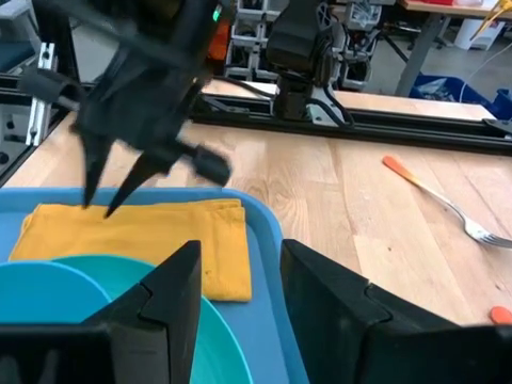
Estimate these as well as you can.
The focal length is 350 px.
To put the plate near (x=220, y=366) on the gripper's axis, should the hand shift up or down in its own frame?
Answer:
To aim directly at the plate near (x=220, y=366), the end effector must shift, in its own frame, down.
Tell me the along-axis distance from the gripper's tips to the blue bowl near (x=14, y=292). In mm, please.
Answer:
101 millimeters or so.
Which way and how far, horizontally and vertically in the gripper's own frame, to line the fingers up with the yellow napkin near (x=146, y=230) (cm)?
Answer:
It's 7.4 centimeters to the left and 10.8 centimeters down.
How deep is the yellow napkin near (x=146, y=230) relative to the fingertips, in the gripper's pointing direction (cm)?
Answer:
About 22.9 centimeters along the axis.
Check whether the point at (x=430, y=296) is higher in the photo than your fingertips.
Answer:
No.
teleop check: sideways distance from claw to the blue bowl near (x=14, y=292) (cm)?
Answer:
Something like 14.4 centimeters to the left.
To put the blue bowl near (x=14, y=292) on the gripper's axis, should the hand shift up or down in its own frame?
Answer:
In the end effector's frame, pointing straight at the blue bowl near (x=14, y=292) requires the gripper to move down.
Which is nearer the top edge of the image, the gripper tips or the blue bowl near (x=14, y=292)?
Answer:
The gripper tips are nearer the top of the image than the blue bowl near (x=14, y=292).
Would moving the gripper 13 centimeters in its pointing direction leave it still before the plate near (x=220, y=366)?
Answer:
No.
